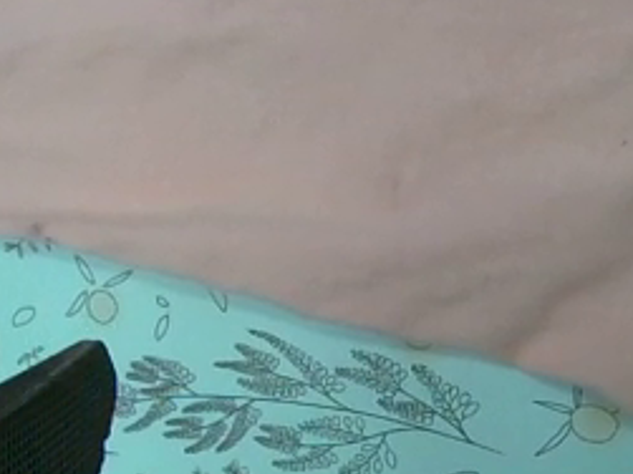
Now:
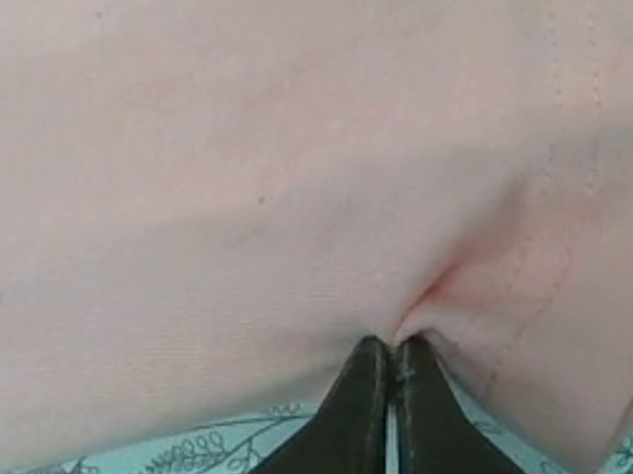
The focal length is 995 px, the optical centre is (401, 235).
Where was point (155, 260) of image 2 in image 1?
[365, 277]
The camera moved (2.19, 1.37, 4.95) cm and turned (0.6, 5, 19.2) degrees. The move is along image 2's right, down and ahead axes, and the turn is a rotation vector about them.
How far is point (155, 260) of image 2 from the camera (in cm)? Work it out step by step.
Same point in image 1: (365, 277)
Lens distortion: small
Without the rotation = (365, 277) rotated by (-0.6, -5, -19.2) degrees = (297, 312)
Shift in x = 297 - 155 = 142 px
Pixels from centre = 297 - 401 = -104 px
Depth = (focal length · move right - pixels from centre · move ahead) / shift = (995 · 2.19 - (-104) · 4.95) / 142 = (2179.05 - (-514.8)) / 142 = 2693.85 / 142 = 19.0 cm
